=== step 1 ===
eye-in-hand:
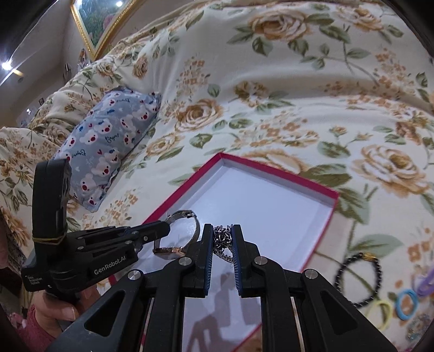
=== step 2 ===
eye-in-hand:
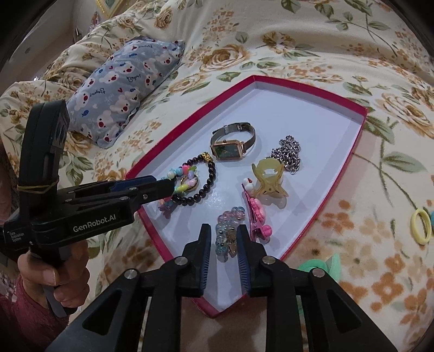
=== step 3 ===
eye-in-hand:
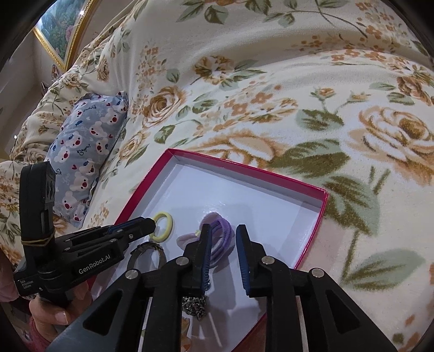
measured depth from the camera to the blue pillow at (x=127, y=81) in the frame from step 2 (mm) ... 444
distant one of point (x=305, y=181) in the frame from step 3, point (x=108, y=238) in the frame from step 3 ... point (x=305, y=181) in the frame from step 3
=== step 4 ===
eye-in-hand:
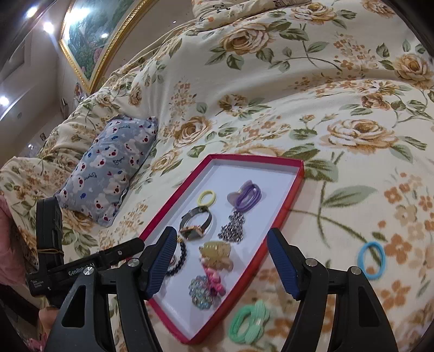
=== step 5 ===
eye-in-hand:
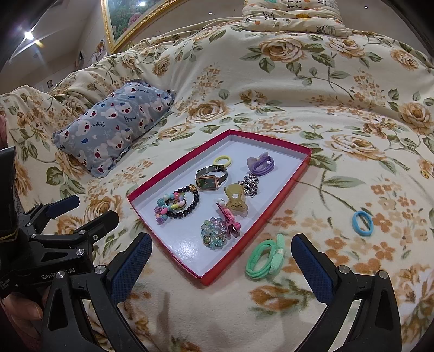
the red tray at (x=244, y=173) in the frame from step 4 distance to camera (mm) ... 310
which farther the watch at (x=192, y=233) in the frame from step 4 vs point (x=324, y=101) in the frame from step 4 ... point (x=324, y=101) in the frame from step 4
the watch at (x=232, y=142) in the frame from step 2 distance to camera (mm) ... 181
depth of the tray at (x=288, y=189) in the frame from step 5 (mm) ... 231
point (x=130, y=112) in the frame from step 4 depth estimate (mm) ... 756
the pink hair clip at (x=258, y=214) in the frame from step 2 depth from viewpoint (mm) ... 135
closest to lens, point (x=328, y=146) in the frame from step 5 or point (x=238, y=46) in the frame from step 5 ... point (x=328, y=146) in the frame from step 5
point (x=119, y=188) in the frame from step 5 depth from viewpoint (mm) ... 403
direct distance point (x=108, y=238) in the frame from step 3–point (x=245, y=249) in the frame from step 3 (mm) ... 120
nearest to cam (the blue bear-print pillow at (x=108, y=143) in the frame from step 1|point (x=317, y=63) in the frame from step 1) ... point (x=317, y=63) in the frame from step 1
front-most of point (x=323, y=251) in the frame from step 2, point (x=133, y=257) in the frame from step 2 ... point (x=323, y=251) in the frame from step 2
